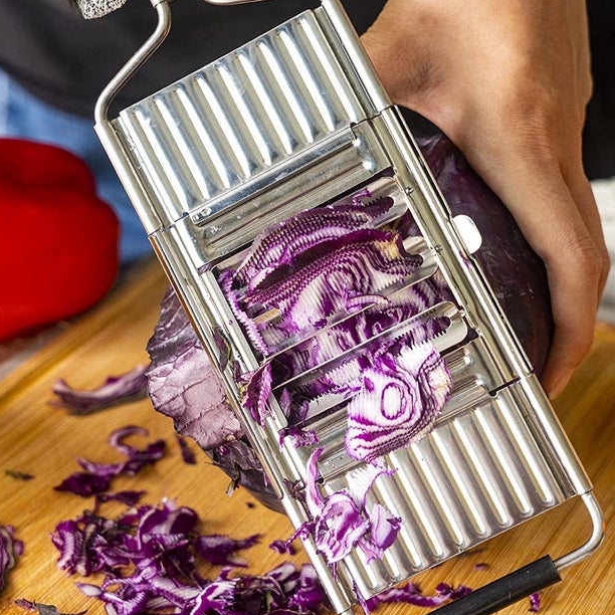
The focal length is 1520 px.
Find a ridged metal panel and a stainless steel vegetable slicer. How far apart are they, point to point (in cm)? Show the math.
Ridged metal panel: at (241, 115), depth ≈ 60.5 cm
Stainless steel vegetable slicer: at (296, 165), depth ≈ 60.7 cm
Gap in the image plane ≈ 3.0 cm
Depth gap = 60.7 - 60.5 = 0.2 cm
Straight-line distance = sqrt(gap in the image plane^2 + depth gap^2) = sqrt(3.0^2 + 0.2^2) = 3.0 cm
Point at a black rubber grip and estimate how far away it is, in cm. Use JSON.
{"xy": [486, 600], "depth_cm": 61.8}
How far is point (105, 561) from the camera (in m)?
0.755
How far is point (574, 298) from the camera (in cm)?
70.5
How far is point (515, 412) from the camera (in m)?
0.613
